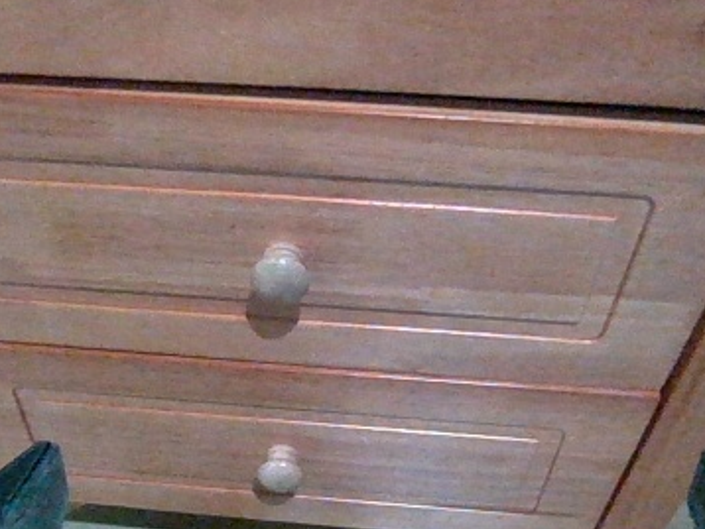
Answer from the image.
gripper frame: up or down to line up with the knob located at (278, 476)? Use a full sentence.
For pointing at the knob located at (278, 476), the required vertical shift in the gripper frame is down.
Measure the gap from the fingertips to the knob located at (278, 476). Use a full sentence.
The straight-line distance between the gripper tips and the knob located at (278, 476) is 36.1 cm.
